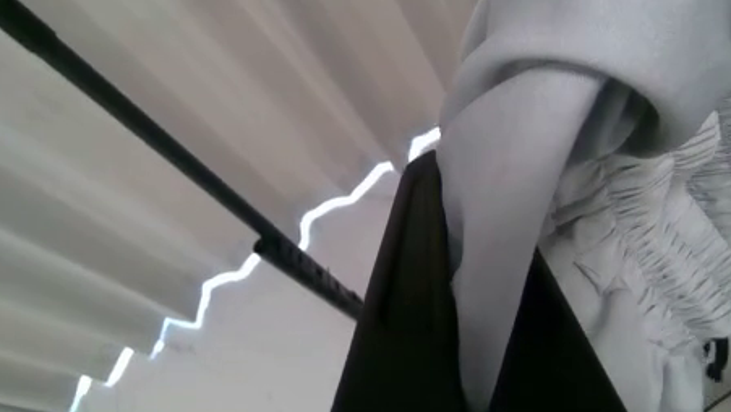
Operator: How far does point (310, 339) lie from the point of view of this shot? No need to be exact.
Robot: I'd say 144 centimeters.
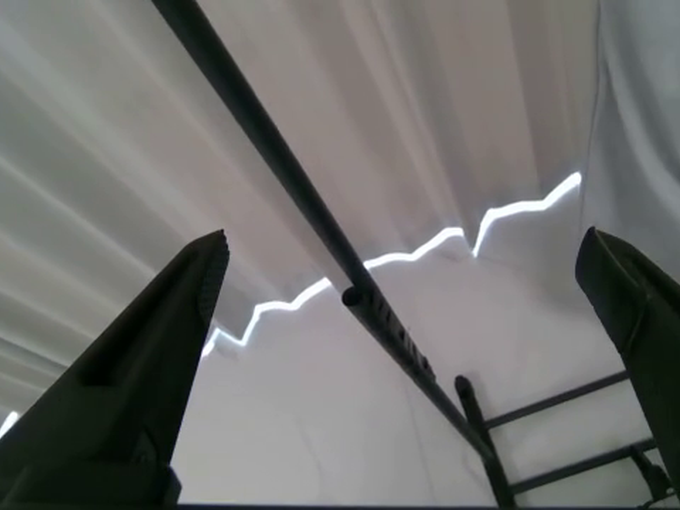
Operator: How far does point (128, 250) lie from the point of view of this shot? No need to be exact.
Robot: I'd say 121 centimeters.
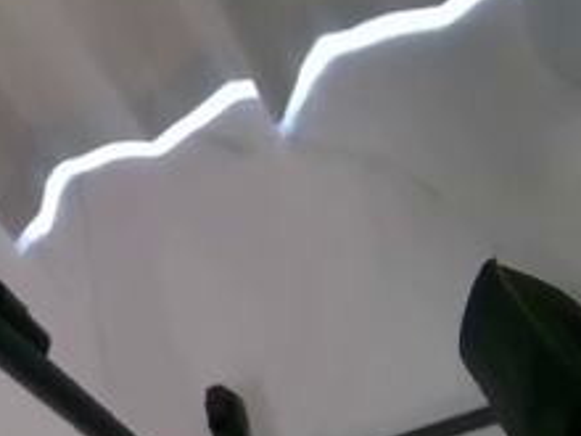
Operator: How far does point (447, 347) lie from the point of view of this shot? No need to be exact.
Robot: I'd say 96 centimeters.
